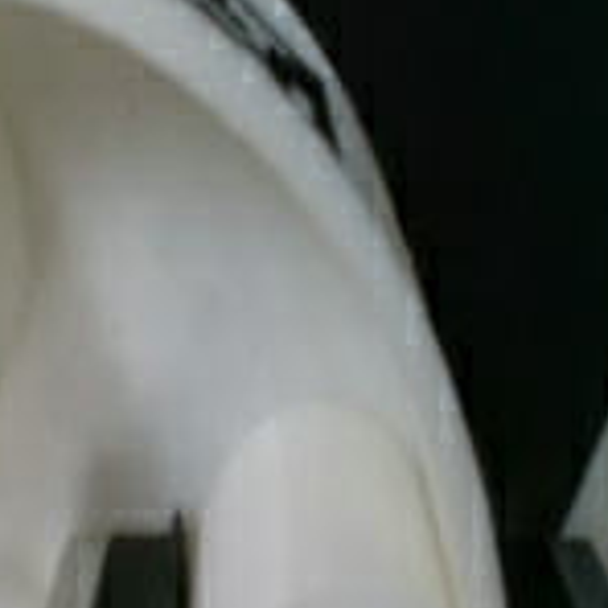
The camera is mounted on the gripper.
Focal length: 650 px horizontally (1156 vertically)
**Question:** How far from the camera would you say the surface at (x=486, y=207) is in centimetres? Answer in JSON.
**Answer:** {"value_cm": 8.8}

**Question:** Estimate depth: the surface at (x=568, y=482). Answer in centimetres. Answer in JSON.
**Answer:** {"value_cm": 9.9}

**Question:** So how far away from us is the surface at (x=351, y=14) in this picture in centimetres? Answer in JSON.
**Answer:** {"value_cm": 8.0}

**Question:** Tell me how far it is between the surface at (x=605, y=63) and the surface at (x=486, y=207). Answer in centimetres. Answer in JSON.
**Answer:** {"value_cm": 1.8}

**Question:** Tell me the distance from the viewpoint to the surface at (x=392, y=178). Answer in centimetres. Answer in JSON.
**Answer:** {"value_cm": 8.6}

